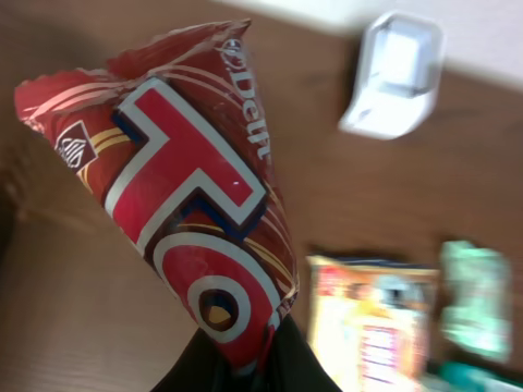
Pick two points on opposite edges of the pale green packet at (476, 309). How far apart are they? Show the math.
Real span ≈ 12.1 cm
Edges: (475, 246), (477, 352)
Span in pixels = √((477 − 475)² + (352 − 246)²) = 106 px
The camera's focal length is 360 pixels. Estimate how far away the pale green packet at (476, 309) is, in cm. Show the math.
Depth = focal length × real span / span in pixels = 360 × 12.1 / 106 = 41.1 cm
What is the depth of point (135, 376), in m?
0.334
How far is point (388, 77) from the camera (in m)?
0.425
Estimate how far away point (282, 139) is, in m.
0.448
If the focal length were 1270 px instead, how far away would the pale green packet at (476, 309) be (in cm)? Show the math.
Depth = focal length × real span / span in pixels = 1270 × 12.1 / 106 = 145.0 cm
